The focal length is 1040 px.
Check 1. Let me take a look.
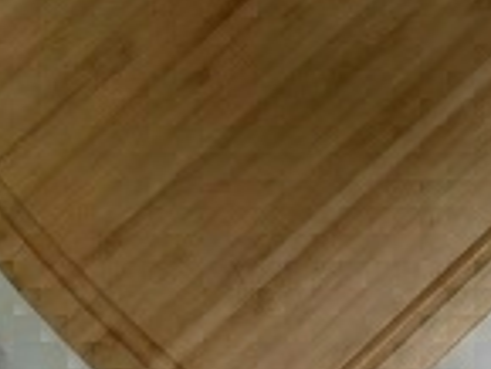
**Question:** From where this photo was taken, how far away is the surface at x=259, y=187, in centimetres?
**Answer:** 43.8

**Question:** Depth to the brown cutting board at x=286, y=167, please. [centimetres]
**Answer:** 43.7

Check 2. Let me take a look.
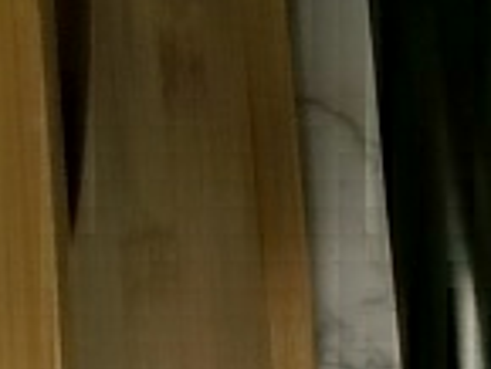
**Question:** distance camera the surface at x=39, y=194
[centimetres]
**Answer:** 12.7

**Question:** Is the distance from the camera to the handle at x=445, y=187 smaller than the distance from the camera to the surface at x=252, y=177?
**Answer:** Yes.

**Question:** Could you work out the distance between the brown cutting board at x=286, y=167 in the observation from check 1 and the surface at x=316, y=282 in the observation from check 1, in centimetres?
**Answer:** 5.0

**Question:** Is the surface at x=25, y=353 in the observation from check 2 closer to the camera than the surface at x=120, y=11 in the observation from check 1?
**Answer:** Yes.

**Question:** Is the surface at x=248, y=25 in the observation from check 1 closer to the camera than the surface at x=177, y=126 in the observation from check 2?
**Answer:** No.

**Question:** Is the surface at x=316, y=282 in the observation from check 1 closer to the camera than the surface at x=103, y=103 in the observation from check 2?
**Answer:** No.

